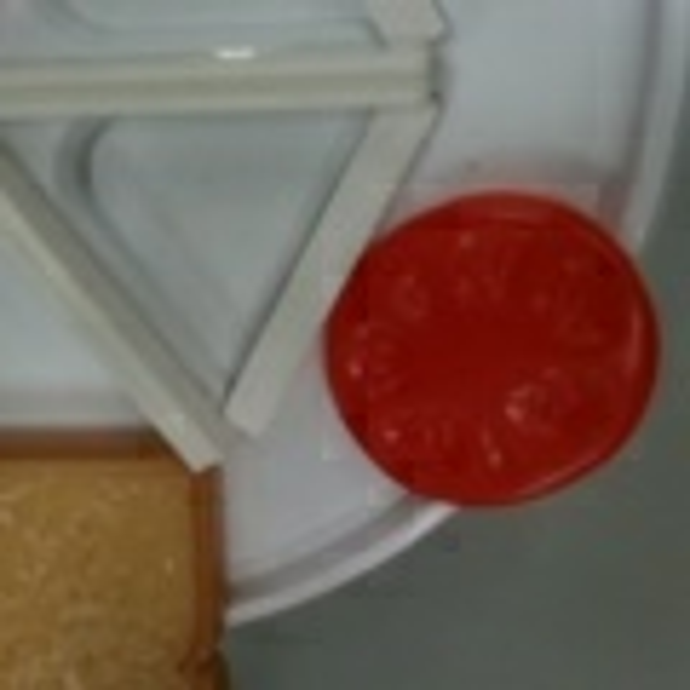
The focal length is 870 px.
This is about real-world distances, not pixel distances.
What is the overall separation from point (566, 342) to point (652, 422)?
5.1 cm

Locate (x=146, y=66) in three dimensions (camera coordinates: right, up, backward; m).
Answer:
(-0.040, 0.054, -0.154)

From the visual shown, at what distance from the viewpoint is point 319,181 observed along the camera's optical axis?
0.571ft

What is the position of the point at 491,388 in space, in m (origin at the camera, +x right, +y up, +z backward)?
(0.024, -0.003, -0.179)

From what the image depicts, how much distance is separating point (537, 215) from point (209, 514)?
0.10 metres

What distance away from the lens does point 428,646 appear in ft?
0.76

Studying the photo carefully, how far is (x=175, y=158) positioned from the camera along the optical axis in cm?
17.4

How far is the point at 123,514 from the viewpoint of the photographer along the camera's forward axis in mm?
195

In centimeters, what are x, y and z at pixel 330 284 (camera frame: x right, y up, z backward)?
(-0.9, 1.8, -17.6)

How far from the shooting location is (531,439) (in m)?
0.18

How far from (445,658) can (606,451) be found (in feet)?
0.28

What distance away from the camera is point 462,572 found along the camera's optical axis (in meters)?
0.22

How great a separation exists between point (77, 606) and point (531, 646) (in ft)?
0.38

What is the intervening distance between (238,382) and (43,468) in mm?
49

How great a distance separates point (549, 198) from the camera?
0.551 feet

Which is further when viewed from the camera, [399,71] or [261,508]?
[261,508]

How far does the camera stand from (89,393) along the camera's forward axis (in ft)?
0.65

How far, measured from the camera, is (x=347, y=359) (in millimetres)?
184

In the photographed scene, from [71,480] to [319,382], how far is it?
0.193 feet
